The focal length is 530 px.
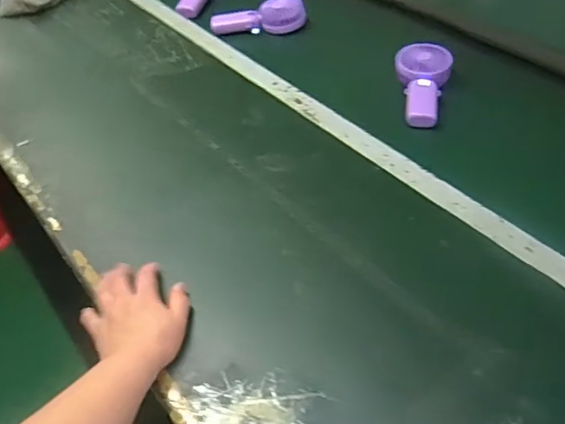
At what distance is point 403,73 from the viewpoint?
0.85 metres

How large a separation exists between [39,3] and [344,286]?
970 mm

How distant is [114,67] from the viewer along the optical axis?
98.7cm

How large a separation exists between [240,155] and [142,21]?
0.49 m

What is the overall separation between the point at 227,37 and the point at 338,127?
386mm

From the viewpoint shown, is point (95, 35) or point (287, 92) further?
point (95, 35)

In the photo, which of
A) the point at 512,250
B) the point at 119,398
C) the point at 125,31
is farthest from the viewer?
the point at 125,31

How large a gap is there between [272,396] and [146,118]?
545 mm

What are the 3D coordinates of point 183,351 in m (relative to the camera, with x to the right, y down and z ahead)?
(-0.102, 0.146, 0.555)

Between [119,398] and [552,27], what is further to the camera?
[552,27]

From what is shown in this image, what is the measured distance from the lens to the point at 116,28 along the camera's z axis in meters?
1.08

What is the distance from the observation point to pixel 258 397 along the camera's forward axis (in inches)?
19.72

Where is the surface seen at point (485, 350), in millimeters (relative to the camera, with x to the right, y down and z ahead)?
(206, 140, 515)

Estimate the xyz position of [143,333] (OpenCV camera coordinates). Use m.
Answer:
(-0.135, 0.119, 0.523)

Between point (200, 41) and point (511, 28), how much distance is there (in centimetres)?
72.9

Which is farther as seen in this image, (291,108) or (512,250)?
(291,108)

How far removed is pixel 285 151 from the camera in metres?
0.78

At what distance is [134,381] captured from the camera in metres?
0.47

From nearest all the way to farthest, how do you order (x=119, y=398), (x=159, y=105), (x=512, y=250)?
1. (x=119, y=398)
2. (x=512, y=250)
3. (x=159, y=105)

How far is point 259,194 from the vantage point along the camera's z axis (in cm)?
71.7

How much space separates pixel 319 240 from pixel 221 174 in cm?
19.1

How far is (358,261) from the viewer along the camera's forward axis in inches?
24.13

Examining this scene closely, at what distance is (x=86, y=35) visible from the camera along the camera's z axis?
1081 mm
